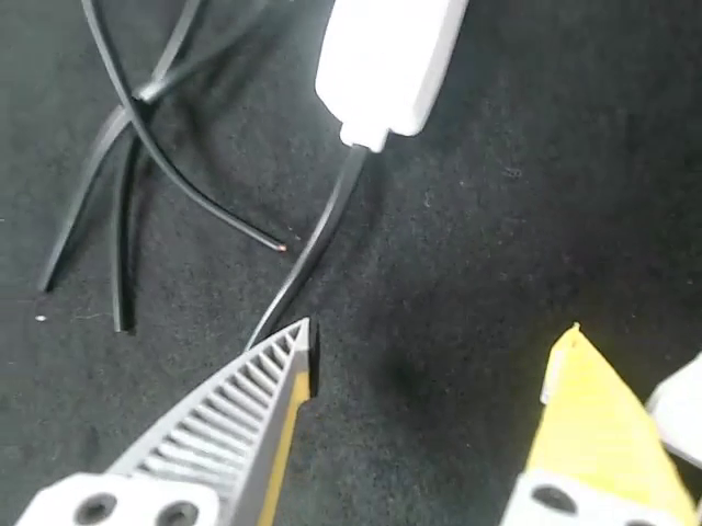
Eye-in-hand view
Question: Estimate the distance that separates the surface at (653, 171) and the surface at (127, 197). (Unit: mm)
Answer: 151 millimetres

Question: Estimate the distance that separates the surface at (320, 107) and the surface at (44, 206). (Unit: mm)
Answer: 107 millimetres

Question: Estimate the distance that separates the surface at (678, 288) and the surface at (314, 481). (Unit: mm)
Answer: 107 millimetres

